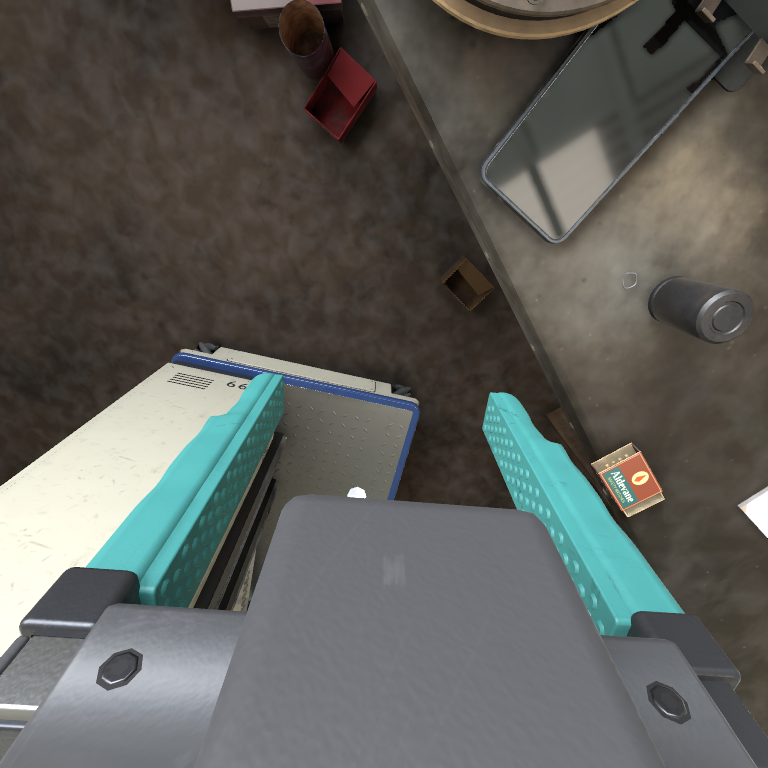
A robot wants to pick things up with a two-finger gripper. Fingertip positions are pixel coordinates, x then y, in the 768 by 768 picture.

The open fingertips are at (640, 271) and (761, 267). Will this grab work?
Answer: No

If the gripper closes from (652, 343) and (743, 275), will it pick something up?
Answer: Yes

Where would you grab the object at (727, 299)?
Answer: [[669, 343], [717, 265]]

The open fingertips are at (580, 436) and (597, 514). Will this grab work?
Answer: No

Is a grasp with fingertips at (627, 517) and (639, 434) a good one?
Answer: Yes

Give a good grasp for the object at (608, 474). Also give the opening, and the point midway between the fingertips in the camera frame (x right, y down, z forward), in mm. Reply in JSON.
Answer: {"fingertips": [[595, 494], [659, 462]], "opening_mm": 61, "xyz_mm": [217, 85, 374]}

